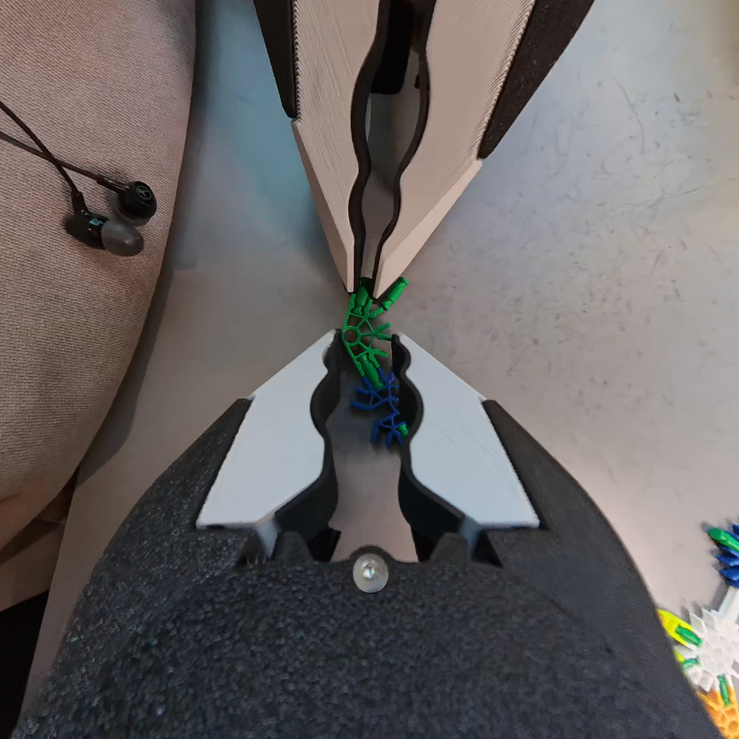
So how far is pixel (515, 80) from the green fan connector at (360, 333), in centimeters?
About 9.7 centimeters
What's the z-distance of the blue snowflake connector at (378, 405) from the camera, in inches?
About 6.0 inches
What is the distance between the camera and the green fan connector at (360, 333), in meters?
About 0.146 meters
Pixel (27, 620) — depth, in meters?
About 0.151 meters
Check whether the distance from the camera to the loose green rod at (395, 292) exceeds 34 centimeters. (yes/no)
No
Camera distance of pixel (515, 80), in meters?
About 0.087 meters
